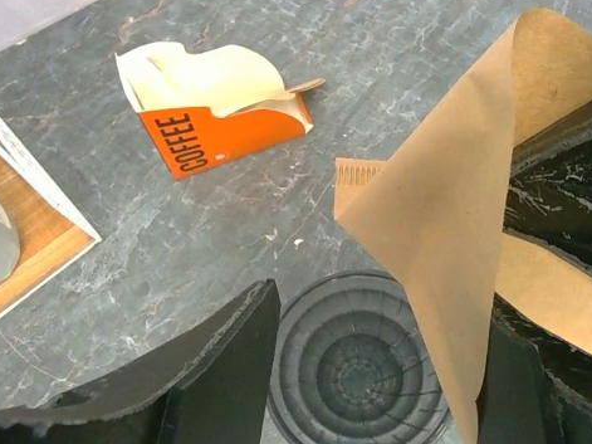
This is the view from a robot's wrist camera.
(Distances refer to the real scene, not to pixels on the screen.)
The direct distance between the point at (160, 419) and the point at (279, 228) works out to four hundred twenty-eight millimetres.
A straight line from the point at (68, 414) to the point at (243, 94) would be four hundred twenty-three millimetres long.
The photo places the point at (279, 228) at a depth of four hundred ninety-nine millimetres.
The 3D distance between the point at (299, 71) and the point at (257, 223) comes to one hundred seventy-two millimetres.
